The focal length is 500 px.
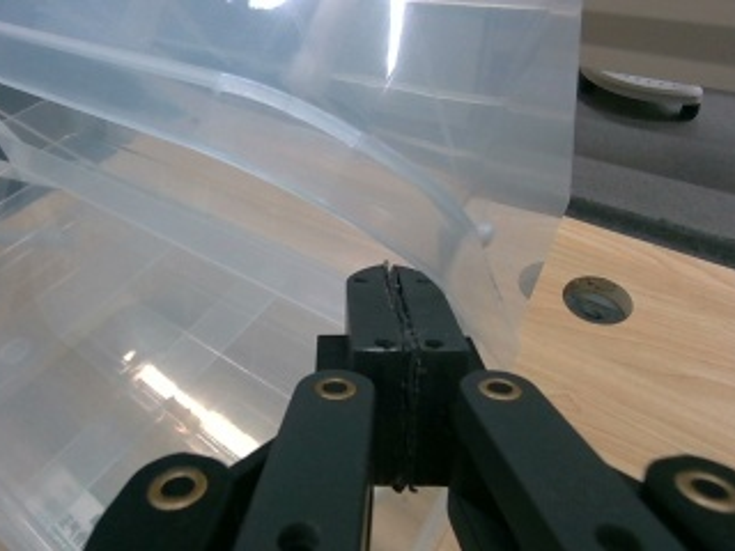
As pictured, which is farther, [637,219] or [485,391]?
[637,219]

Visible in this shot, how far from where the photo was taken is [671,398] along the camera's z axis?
326 millimetres

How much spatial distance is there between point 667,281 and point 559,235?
0.090 metres

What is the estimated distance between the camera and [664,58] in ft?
3.834

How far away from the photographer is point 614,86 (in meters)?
1.661

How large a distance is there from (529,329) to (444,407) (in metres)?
0.307

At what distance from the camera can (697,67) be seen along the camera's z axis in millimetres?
1145

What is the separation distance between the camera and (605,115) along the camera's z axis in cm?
168.6

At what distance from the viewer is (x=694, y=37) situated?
1.116 m

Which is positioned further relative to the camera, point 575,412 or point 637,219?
point 637,219

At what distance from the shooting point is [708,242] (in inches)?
49.33

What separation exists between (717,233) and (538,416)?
4.865 ft

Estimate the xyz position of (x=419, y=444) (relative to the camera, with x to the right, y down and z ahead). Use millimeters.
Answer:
(9, 29, 85)

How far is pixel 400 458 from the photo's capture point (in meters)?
0.086

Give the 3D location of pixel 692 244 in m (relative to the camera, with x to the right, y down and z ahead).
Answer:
(0.796, -0.076, 1.253)

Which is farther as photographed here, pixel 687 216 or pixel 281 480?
pixel 687 216
